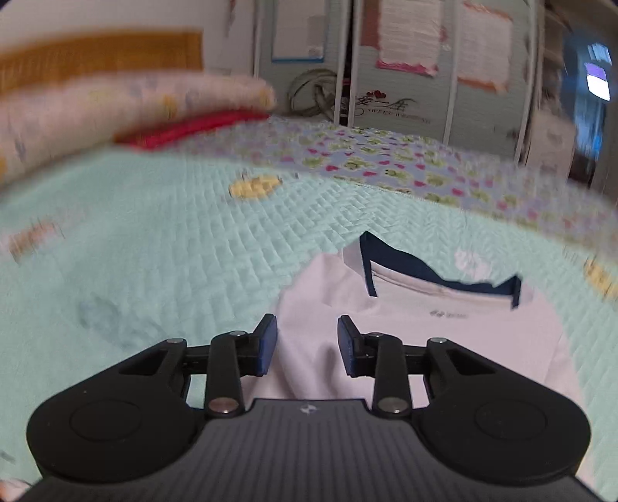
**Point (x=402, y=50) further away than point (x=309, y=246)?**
Yes.

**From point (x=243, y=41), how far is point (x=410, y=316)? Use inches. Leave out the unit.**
90.4

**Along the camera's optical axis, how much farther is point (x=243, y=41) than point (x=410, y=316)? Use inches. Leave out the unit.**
58.2

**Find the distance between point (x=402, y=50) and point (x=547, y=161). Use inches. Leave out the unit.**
49.8

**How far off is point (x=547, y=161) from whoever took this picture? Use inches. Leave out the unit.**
56.1

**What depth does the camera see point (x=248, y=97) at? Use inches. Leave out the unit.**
42.9

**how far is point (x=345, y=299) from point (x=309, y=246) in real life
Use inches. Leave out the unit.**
3.7

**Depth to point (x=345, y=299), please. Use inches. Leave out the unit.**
9.1

